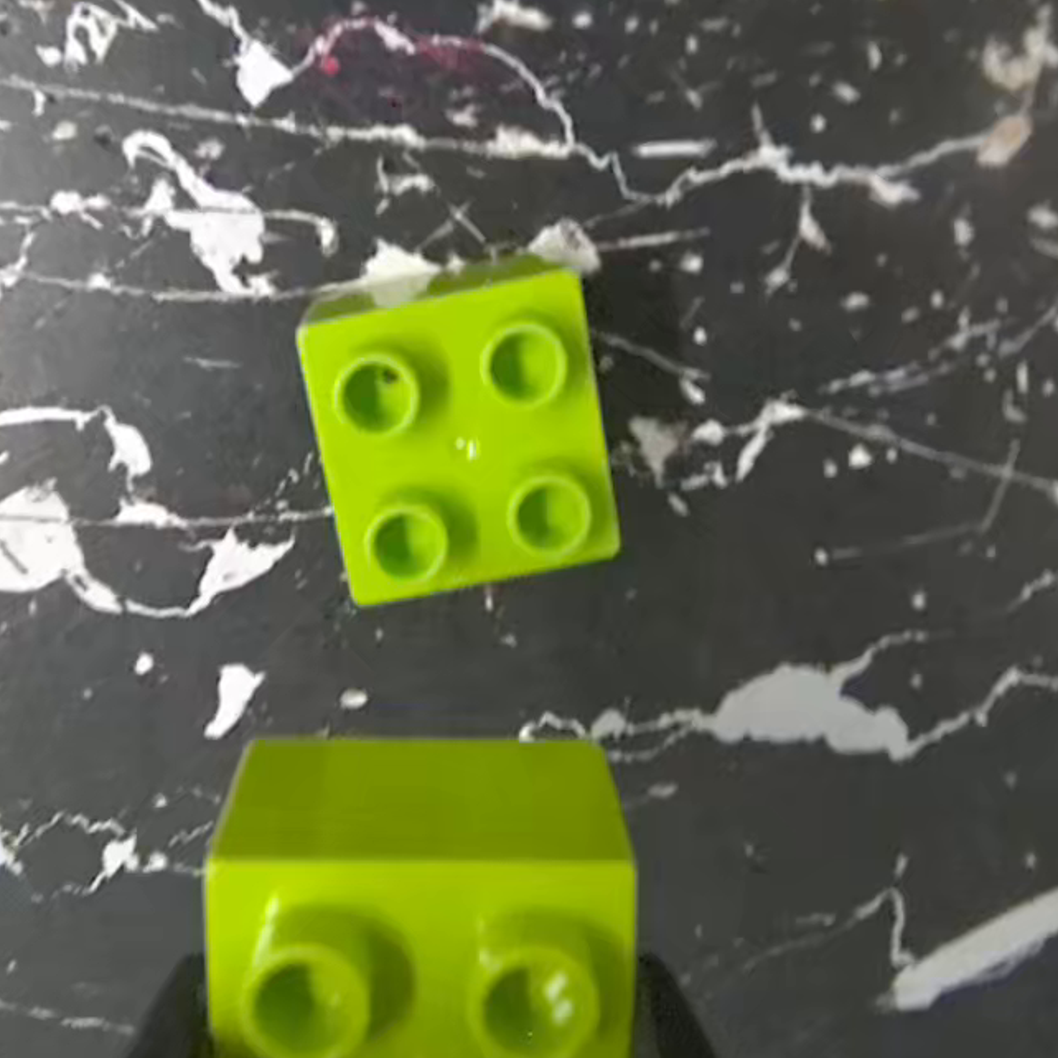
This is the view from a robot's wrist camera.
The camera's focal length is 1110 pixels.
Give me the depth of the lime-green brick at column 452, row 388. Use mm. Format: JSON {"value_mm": 118}
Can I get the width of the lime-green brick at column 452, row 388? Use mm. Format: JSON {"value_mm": 30}
